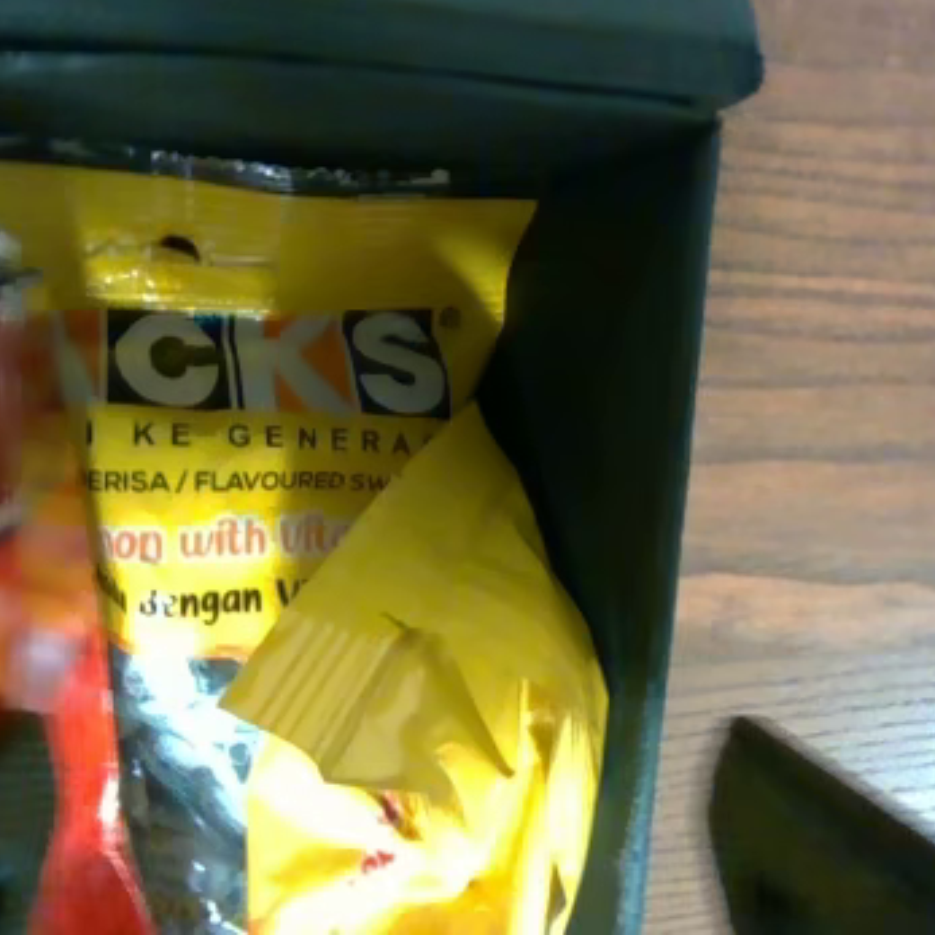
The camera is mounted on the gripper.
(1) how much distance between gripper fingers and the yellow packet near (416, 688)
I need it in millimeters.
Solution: about 13 mm
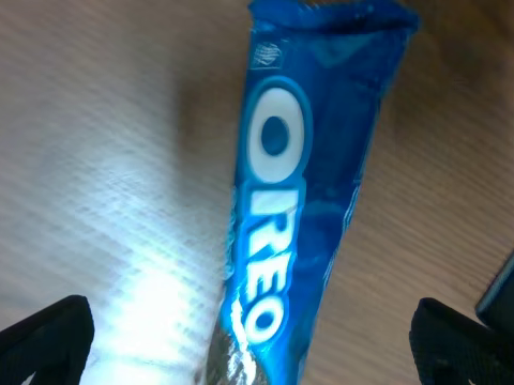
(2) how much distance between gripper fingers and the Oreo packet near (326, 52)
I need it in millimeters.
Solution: about 79 mm
